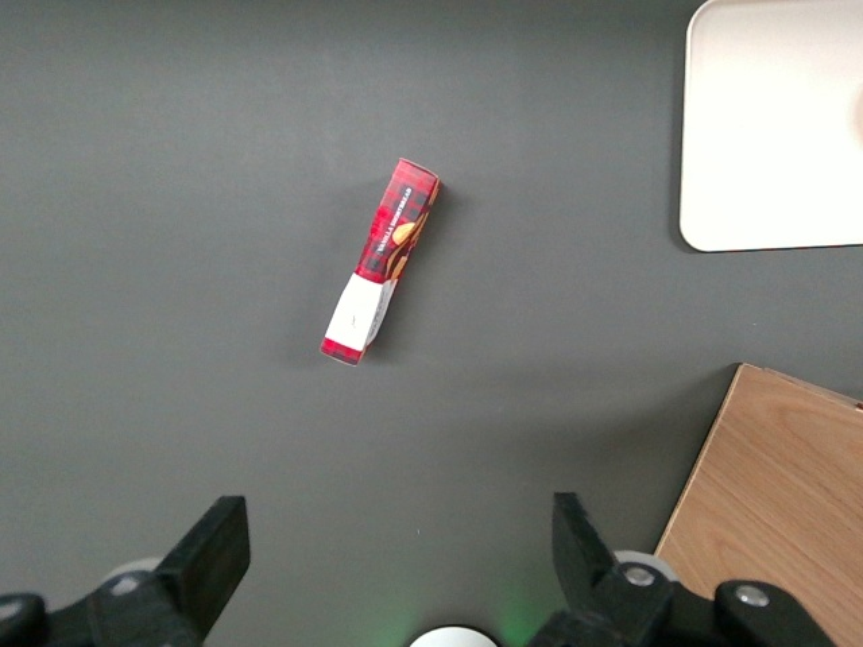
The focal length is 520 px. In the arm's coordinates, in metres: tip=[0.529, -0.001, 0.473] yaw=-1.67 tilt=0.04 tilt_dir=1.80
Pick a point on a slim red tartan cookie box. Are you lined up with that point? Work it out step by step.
Slim red tartan cookie box: pixel (411, 189)
Where the gripper would land: (436, 304)
Error right in the image ≈ -0.021 m
Error up in the image ≈ 0.126 m
Image right, in the arm's axes = (cos(yaw), sin(yaw)) = (cos(-1.67), sin(-1.67)) = (-0.099, -0.995)
Image up, in the arm's axes = (-sin(yaw), cos(yaw)) = (0.995, -0.099)
Move = error right × image right + error up × image up = -0.021 × (-0.099, -0.995) + 0.126 × (0.995, -0.099) = (0.127, 0.008) m
Goal = tip + move = (0.529, -0.001) + (0.127, 0.008) = (0.656, 0.007) m
Length of the move = √(0.127² + 0.008²) = 0.127 m
Lined up (within 0.02 m)? 0.127 ≥ 0.02, so no
